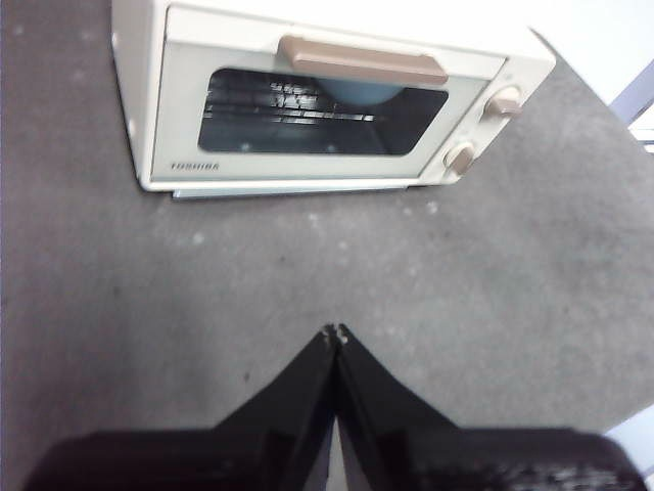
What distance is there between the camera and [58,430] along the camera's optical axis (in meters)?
0.30

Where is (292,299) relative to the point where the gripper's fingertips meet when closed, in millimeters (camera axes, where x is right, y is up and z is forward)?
(-39, -19, 301)

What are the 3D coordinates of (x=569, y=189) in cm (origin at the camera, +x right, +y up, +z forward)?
(36.3, 8.7, 72.1)

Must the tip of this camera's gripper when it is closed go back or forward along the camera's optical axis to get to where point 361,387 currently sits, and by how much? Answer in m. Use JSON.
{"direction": "back", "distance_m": 0.031}

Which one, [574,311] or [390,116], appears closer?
[390,116]

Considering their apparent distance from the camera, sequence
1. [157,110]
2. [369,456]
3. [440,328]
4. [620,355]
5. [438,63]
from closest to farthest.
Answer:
1. [369,456]
2. [157,110]
3. [438,63]
4. [440,328]
5. [620,355]

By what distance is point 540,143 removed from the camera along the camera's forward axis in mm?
770

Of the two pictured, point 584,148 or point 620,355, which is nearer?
point 620,355

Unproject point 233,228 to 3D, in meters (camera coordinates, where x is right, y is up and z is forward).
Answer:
(-0.097, 0.017, 0.445)

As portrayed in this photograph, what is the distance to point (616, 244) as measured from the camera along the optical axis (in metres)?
0.68

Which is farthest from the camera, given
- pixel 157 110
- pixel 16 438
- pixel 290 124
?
pixel 290 124

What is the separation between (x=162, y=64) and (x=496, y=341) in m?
0.40

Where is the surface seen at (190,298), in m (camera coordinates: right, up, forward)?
(-0.120, -0.044, 0.388)

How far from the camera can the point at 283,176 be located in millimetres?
458

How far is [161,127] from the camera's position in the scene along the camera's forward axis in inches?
13.92

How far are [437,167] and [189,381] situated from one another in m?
0.35

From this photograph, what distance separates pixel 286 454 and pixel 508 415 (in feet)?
1.41

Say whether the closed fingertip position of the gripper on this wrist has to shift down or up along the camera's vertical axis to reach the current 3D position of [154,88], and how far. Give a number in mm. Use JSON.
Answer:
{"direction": "up", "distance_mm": 138}

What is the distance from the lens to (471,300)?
0.51 m

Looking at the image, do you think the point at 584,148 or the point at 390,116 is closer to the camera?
the point at 390,116

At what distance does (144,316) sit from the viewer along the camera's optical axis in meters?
0.36

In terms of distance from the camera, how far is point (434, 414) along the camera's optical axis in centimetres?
8.2

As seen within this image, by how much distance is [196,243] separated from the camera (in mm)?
420

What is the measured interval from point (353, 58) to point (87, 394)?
0.30 meters

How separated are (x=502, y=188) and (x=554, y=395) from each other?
29.5 centimetres

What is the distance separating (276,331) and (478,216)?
329 millimetres

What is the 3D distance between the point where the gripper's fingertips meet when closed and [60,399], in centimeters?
27.4
